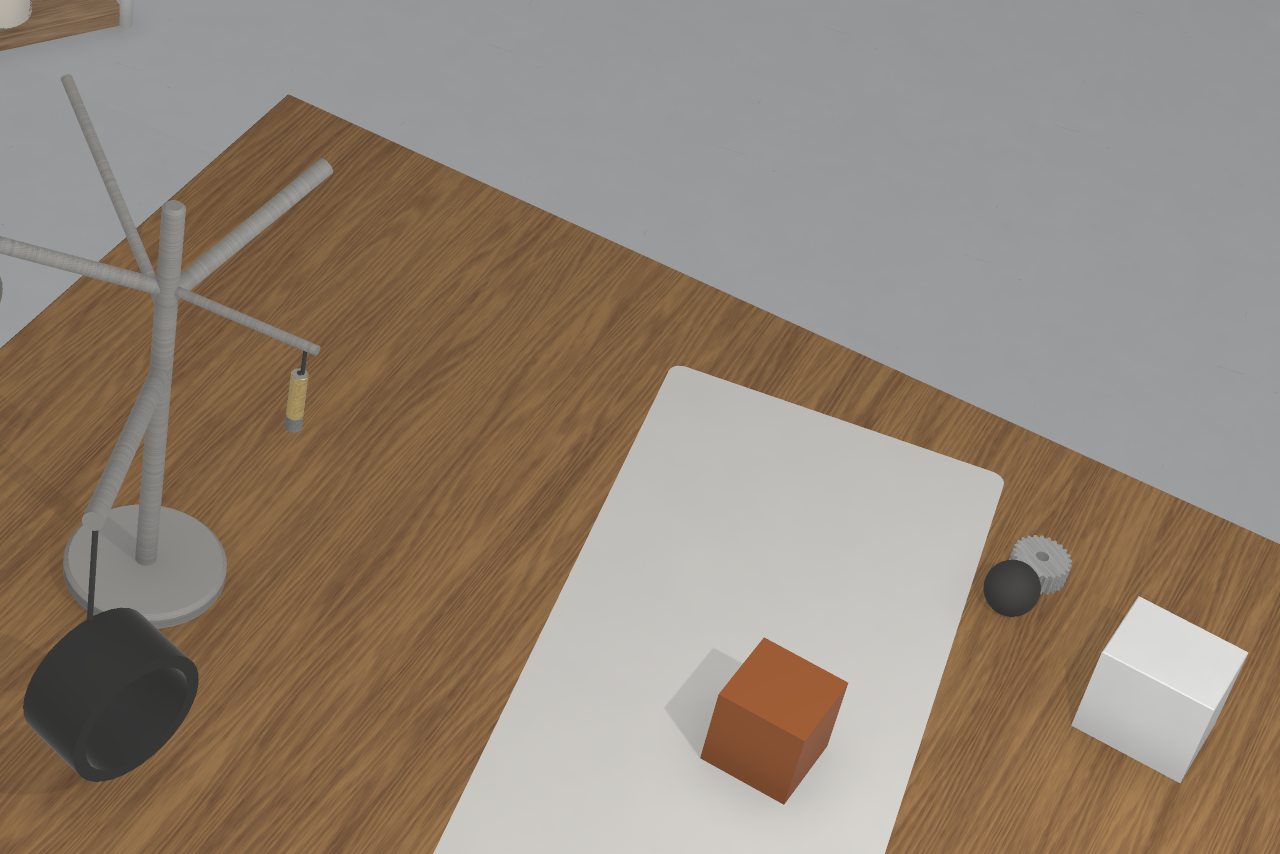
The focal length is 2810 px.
Q1. Camera-to-ball at (1012,588) range?
a: 82 centimetres
b: 126 centimetres
c: 194 centimetres
A1. c

Q2. I need to know if the cube at (773,720) is closer than 90 centimetres to the camera.
a: No
b: Yes
A2. a

Q3. Work out how far the box at (1159,688) is from the camera's viewpoint.
a: 328 centimetres
b: 104 centimetres
c: 583 centimetres
d: 184 centimetres
A3. d

